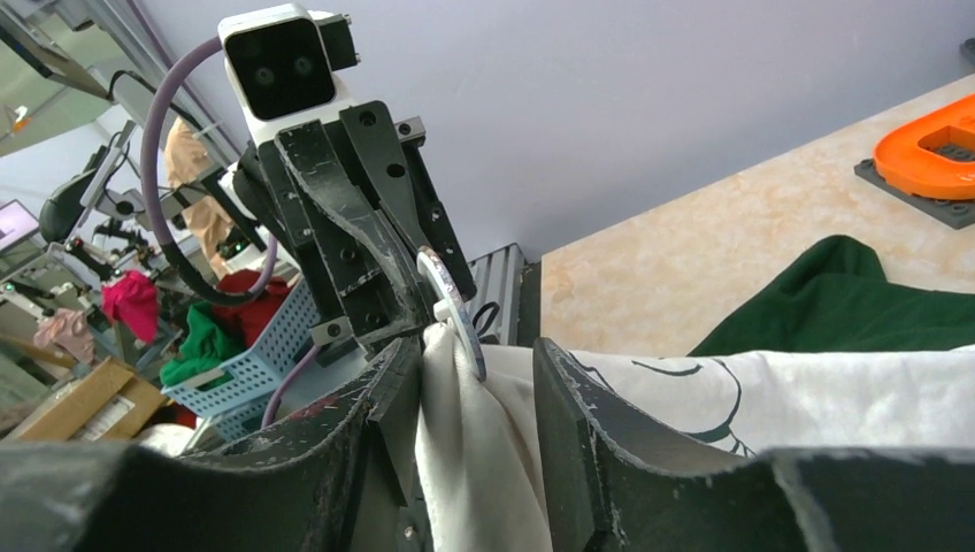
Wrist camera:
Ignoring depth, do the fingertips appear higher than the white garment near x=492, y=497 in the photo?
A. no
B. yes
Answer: B
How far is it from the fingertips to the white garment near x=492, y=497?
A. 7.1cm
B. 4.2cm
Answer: B
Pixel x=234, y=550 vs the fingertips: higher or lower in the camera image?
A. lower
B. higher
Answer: A
